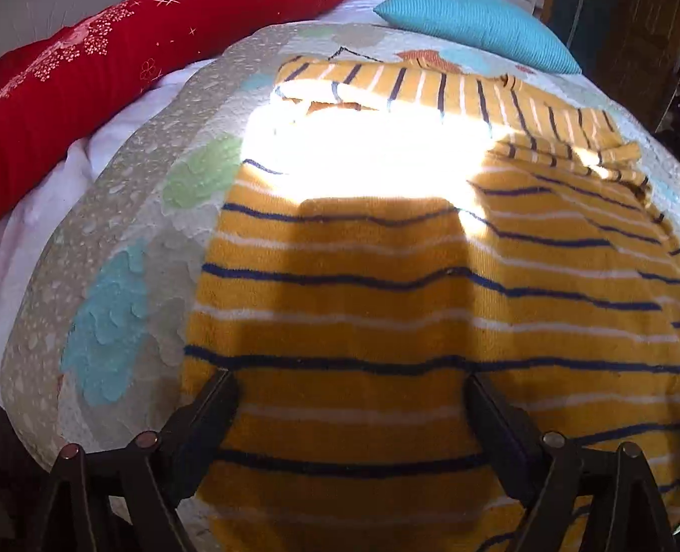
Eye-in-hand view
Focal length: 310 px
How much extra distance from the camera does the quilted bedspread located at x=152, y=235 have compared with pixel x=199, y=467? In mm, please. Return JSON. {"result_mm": 93}
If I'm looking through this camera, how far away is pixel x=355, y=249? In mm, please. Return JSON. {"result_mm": 150}
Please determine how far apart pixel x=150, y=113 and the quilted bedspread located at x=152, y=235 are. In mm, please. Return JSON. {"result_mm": 228}
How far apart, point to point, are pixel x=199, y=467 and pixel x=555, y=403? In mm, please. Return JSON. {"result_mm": 135}
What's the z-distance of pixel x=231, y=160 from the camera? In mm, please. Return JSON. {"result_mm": 208}
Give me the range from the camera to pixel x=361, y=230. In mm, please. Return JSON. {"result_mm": 158}
